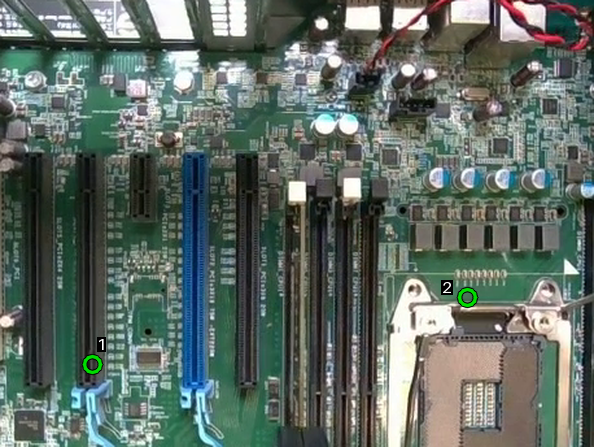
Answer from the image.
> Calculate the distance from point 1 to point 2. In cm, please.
15.2
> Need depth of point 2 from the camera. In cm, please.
21.3
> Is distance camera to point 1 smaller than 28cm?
yes
